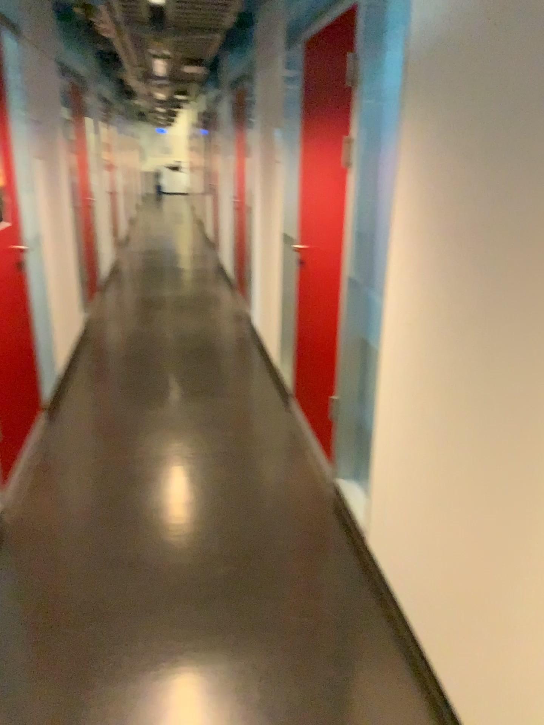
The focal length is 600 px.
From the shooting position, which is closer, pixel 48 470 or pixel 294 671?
pixel 294 671

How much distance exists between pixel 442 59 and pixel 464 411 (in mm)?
961

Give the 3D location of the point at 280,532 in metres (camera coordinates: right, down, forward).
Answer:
(0.04, 0.77, 2.60)

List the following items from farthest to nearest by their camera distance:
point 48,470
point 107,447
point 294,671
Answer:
1. point 107,447
2. point 48,470
3. point 294,671

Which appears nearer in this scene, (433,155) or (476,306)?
(476,306)

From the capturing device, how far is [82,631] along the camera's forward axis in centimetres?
204

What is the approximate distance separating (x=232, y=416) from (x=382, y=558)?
1632mm

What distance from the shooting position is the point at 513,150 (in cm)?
132

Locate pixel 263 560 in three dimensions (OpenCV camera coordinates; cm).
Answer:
(-3, 83, 241)

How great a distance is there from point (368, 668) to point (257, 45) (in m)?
4.42

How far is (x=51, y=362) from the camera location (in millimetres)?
3576

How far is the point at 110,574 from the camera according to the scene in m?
2.31

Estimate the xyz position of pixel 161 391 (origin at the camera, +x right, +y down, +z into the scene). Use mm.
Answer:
(-750, 249, 4098)

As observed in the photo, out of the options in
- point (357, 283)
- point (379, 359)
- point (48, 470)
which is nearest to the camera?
point (379, 359)

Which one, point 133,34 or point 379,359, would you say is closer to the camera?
point 379,359

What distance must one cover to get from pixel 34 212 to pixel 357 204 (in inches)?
66.1

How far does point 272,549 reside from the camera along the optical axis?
2480 mm

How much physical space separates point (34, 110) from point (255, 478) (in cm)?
239

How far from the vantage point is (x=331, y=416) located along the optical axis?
2.92 meters

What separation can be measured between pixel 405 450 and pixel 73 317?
363cm

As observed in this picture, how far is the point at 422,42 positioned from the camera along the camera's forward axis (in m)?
1.77

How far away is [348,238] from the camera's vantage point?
2545 mm

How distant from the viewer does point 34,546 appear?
2473 millimetres
